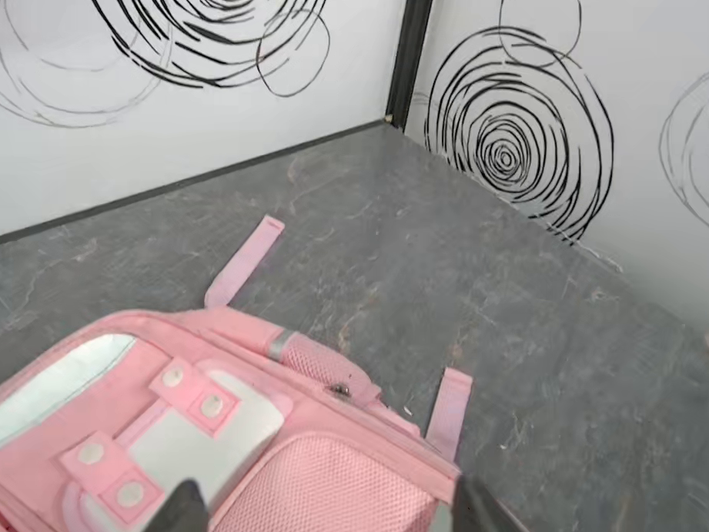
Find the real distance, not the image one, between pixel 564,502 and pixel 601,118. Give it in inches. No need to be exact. 17
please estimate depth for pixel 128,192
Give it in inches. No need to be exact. 26
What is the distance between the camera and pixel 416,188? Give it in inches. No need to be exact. 28
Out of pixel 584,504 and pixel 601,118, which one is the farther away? pixel 601,118
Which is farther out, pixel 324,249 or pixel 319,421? pixel 324,249
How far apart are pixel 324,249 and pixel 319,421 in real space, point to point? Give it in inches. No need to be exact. 12
